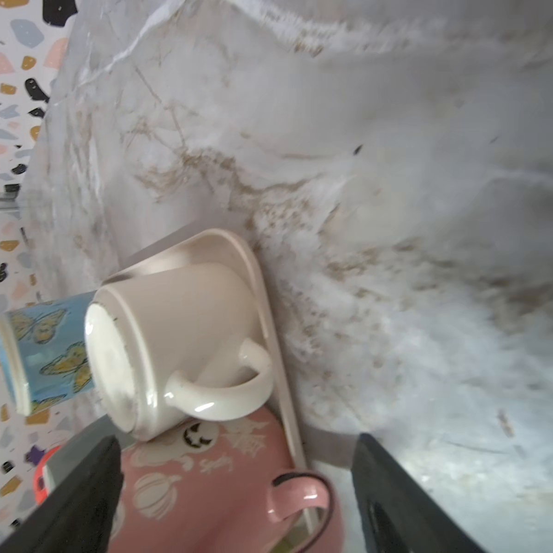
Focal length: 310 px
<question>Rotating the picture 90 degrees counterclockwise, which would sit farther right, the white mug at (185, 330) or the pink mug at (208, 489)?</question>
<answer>The pink mug.</answer>
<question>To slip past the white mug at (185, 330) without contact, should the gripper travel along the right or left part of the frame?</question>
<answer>Right.</answer>
